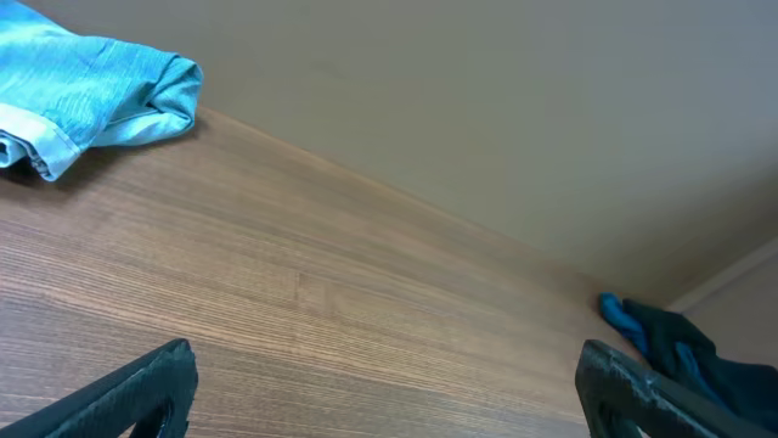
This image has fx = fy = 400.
- distance from fingertips to the pale blue denim garment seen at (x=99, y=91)?
- 0.393 meters
